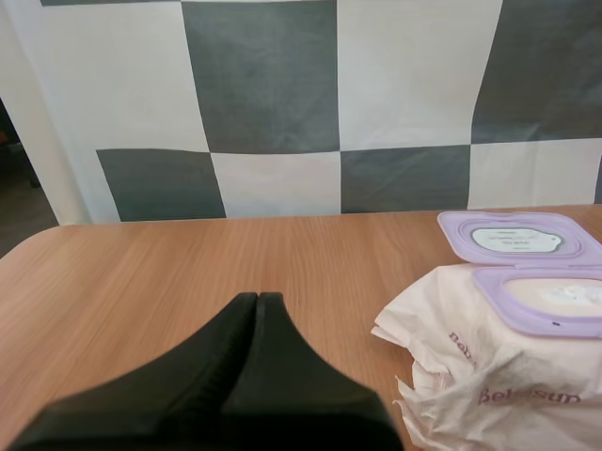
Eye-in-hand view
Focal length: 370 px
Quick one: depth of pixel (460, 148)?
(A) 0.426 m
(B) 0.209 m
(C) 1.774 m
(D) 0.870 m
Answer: A
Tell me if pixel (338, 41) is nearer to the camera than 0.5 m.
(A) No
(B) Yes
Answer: B
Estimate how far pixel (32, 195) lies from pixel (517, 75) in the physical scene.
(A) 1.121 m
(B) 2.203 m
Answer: B
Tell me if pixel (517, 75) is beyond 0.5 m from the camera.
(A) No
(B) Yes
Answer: A
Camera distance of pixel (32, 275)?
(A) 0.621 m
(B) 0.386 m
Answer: B
